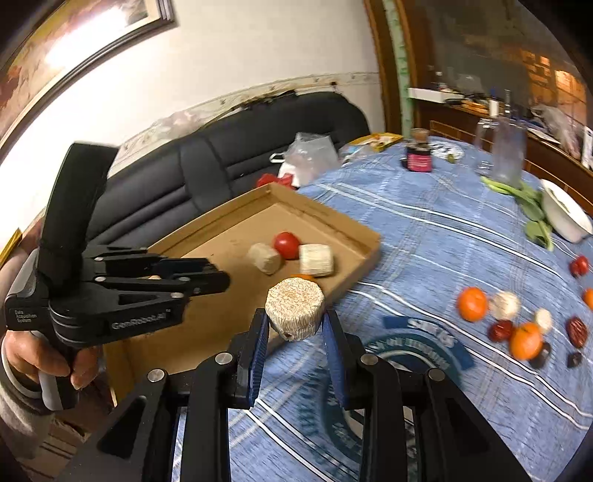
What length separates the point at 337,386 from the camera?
0.071m

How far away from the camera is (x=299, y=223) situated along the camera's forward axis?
1.029ft

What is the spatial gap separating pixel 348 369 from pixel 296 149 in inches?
29.86

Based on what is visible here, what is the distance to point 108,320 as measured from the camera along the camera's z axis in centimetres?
8.1

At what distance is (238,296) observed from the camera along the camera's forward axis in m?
0.233

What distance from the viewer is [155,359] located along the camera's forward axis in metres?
0.184

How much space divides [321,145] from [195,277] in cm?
75.8

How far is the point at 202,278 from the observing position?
165 mm

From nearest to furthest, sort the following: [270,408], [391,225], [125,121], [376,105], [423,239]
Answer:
[270,408] → [423,239] → [391,225] → [125,121] → [376,105]

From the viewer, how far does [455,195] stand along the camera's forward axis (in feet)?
0.996

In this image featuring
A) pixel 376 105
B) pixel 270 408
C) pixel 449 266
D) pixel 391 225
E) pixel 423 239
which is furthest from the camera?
pixel 376 105

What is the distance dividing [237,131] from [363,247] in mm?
967

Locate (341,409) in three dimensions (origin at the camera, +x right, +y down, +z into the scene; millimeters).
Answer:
(37, 117, 142)

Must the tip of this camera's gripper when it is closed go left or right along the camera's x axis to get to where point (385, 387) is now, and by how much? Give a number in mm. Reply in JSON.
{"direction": "right", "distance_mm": 28}

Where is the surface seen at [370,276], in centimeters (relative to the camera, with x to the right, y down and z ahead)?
(8.2, 2.2, 23.1)

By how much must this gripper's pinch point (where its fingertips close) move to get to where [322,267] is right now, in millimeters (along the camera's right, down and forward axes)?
(28, -25, 91)

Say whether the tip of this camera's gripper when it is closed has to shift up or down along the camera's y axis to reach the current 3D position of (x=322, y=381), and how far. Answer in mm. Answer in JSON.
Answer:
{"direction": "down", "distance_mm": 64}

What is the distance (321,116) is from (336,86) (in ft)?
0.789

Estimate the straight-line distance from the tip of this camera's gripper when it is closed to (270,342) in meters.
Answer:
0.052

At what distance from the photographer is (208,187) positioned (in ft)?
3.091

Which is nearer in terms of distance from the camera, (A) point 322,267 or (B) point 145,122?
(A) point 322,267

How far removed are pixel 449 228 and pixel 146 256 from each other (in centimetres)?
34.5

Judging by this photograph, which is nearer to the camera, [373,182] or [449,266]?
[449,266]

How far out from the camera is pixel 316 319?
0.365 feet

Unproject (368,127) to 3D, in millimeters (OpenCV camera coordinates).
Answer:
(475, -802, 1204)

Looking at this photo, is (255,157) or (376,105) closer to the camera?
(255,157)

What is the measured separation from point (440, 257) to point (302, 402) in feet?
0.708
